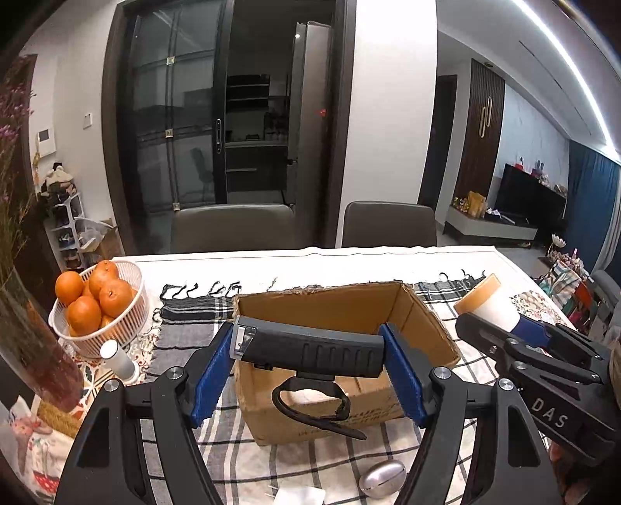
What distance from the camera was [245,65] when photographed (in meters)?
2.322

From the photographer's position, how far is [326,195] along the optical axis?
1.527 metres

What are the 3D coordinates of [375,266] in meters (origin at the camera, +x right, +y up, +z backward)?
(0.183, -0.006, -0.627)

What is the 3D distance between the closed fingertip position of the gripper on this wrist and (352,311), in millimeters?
212

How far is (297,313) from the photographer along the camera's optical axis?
1.017ft

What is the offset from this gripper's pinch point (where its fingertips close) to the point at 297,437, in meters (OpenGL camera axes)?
(-0.012, -0.176, -0.104)

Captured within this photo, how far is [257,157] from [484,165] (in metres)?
3.012

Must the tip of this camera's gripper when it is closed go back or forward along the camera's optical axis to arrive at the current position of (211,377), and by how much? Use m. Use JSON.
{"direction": "back", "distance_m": 0.054}

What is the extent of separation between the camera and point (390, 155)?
1354 mm

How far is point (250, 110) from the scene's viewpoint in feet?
9.442

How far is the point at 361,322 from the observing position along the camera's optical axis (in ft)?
1.148

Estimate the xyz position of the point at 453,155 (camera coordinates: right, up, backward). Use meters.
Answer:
(1.785, 1.330, -2.296)

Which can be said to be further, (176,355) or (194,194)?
(194,194)

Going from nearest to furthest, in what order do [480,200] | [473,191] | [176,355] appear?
[176,355]
[480,200]
[473,191]

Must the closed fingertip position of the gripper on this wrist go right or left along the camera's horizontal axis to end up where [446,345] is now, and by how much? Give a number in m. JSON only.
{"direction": "right", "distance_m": 0.161}

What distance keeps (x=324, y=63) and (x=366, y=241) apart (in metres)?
1.302

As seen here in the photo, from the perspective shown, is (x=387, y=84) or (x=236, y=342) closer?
(x=236, y=342)

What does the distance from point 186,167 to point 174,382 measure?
1581mm

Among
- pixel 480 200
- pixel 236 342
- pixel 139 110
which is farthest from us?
pixel 480 200

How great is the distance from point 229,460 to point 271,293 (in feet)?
0.780

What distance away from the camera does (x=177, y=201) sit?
141.1 centimetres

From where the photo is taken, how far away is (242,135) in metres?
3.050

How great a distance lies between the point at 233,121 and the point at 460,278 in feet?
11.510

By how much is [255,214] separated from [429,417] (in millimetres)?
647

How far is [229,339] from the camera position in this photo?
100 mm

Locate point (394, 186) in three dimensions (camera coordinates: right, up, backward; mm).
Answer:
(589, 524, -1479)

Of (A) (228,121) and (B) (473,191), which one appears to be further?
(A) (228,121)
